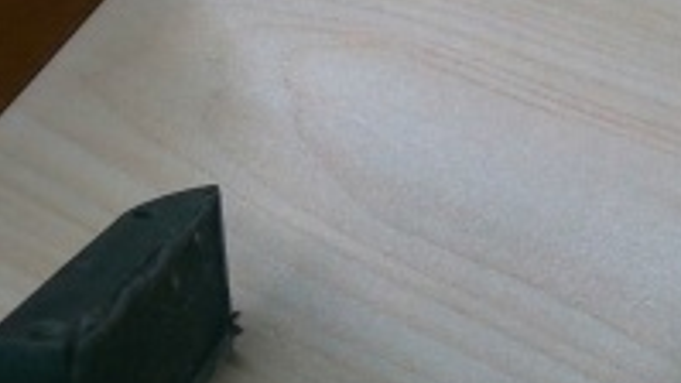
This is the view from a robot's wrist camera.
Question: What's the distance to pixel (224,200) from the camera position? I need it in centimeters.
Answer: Approx. 11.7 cm.

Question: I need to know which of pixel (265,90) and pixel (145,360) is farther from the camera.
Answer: Pixel (265,90).

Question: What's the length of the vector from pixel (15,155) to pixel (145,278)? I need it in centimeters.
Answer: Approx. 6.5 cm.

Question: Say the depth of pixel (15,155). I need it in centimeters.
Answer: Approx. 12.6 cm.

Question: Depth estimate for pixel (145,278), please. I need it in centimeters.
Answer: Approx. 7.1 cm.

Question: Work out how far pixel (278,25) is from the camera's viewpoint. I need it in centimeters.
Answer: Approx. 13.2 cm.

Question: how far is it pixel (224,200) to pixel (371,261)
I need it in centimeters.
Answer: Approx. 2.5 cm.

